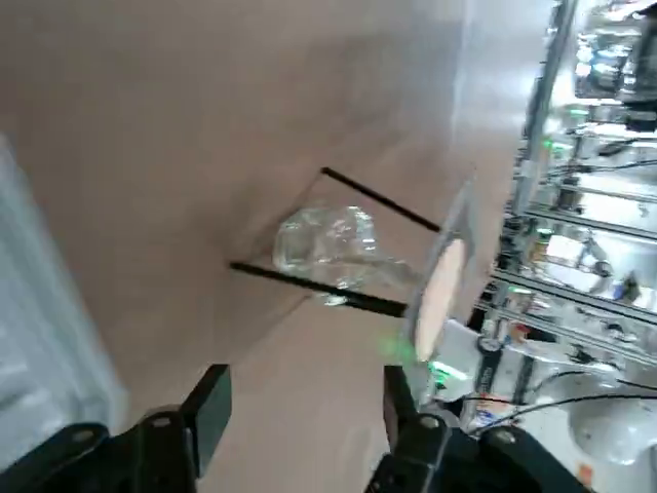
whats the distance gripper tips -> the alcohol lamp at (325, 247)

Around 0.149 m to the alcohol lamp at (325, 247).

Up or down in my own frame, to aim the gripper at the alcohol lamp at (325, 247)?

It's up.

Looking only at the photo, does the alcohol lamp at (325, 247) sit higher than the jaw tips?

Yes.

